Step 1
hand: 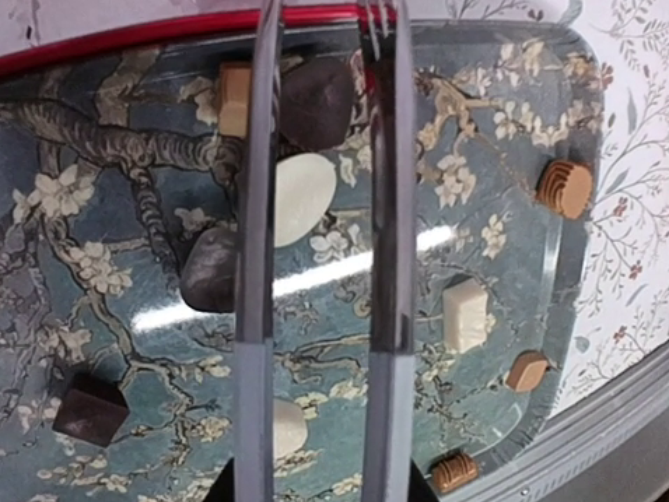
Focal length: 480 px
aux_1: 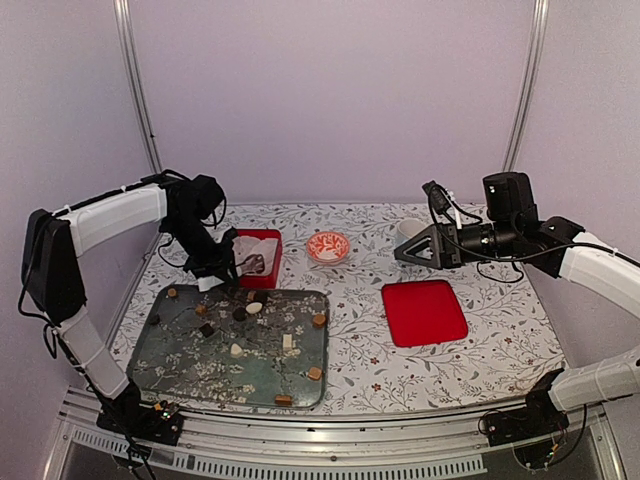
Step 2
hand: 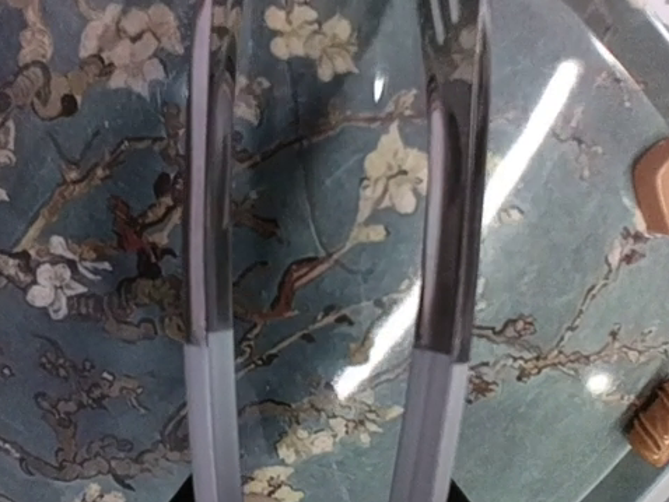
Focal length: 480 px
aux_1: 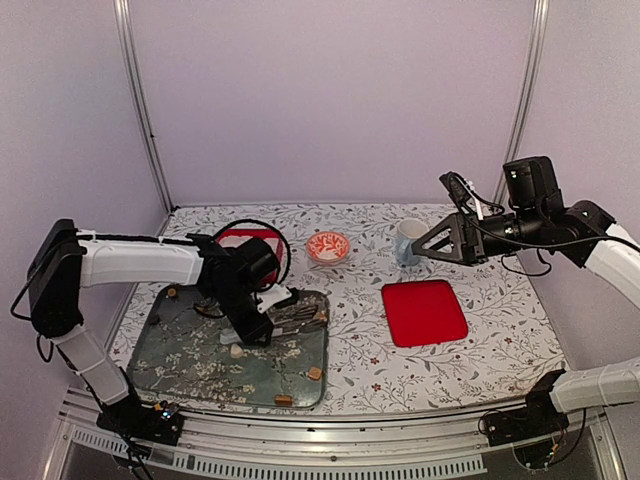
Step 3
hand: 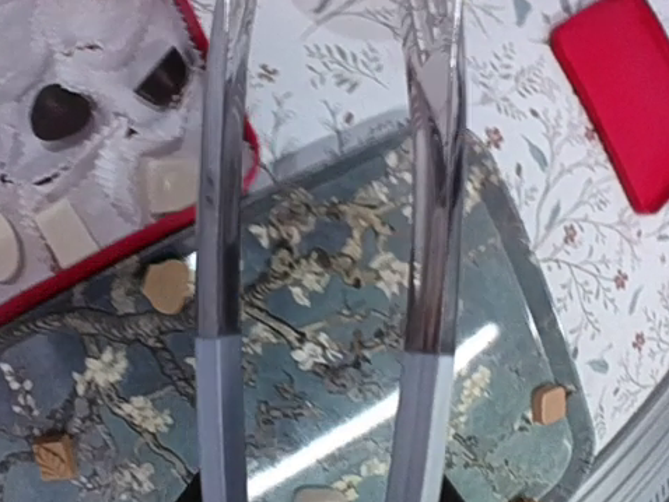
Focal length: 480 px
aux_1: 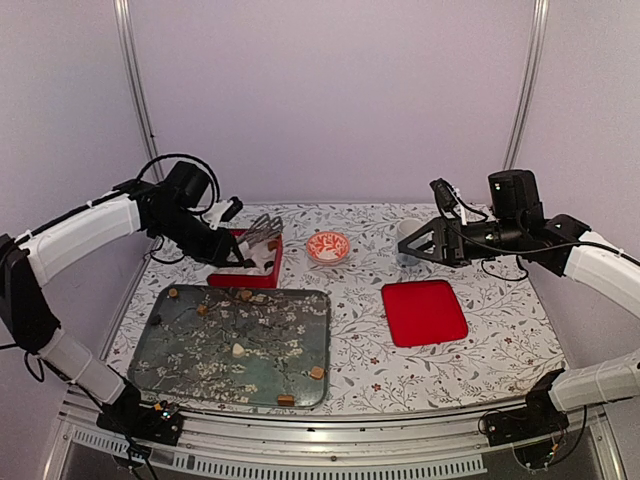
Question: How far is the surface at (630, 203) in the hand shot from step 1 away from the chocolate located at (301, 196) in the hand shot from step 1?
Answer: 25.2 centimetres

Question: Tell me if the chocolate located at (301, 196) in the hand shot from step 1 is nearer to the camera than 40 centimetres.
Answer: yes

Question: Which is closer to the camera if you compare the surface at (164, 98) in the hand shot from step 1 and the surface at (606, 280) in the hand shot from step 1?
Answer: the surface at (164, 98) in the hand shot from step 1

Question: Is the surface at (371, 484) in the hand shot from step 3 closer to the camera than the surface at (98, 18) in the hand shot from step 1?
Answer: no

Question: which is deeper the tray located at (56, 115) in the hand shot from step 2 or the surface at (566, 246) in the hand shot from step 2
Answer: the surface at (566, 246) in the hand shot from step 2

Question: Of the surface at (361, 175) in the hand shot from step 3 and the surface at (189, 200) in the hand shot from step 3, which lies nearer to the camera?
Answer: the surface at (189, 200) in the hand shot from step 3

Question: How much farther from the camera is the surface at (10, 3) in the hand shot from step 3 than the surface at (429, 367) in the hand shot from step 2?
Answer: 13.8 centimetres

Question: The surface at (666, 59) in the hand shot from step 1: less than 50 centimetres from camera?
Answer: yes

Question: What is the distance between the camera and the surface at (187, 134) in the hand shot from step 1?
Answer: 16.5 centimetres

